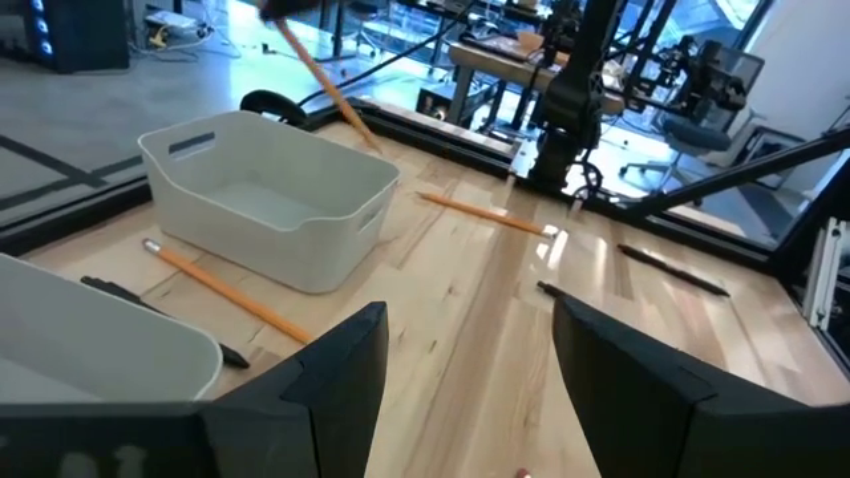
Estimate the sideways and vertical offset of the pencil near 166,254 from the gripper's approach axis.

22.9 cm to the left and 7.3 cm down.

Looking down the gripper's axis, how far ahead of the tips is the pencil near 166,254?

About 23.2 cm.

